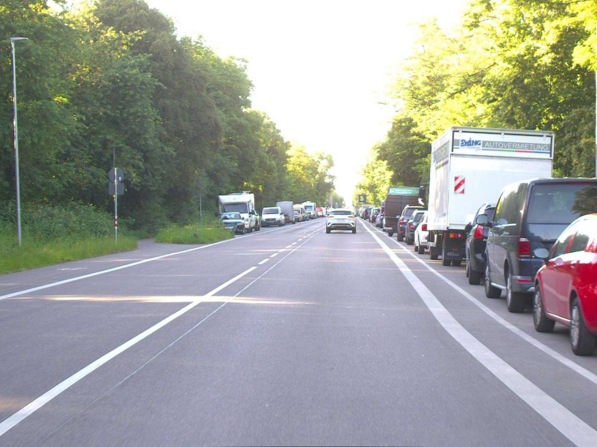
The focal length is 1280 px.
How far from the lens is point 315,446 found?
8306 millimetres

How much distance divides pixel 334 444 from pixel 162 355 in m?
5.08

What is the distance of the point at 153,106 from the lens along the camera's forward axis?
73392mm

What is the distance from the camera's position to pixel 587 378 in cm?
1160

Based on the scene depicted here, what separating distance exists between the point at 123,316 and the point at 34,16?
143 feet

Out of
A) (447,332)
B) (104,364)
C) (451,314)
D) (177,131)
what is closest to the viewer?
(104,364)

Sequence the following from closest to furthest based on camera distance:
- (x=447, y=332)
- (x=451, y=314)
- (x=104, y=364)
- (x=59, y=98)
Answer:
(x=104, y=364), (x=447, y=332), (x=451, y=314), (x=59, y=98)

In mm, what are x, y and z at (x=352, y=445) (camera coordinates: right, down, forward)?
(354, 1442, 8343)

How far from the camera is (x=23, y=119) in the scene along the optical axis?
5692 centimetres

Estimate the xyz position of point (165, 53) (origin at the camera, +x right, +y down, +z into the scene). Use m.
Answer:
(-8.15, -10.34, 78.21)

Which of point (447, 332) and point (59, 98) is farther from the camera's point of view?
point (59, 98)

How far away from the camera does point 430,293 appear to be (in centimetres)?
2279

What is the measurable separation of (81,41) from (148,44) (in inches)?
761

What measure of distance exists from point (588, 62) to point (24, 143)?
26.5 meters

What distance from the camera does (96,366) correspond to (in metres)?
12.3

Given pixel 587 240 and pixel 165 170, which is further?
pixel 165 170

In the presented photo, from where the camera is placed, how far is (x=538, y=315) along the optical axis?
61.1ft

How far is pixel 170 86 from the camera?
7925 centimetres

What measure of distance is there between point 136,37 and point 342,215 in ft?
54.6

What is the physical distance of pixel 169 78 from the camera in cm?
7792

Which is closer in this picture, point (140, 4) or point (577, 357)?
point (577, 357)

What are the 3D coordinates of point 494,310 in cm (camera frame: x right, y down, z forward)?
(296, 131, 1927)

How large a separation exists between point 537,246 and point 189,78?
208 ft
